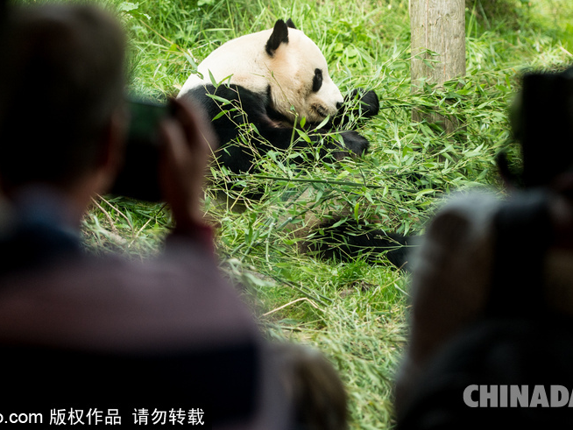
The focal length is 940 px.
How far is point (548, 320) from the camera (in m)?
1.35
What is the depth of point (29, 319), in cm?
113.0
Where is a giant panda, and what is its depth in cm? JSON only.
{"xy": [281, 108], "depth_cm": 378.2}
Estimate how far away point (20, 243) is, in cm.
114.4
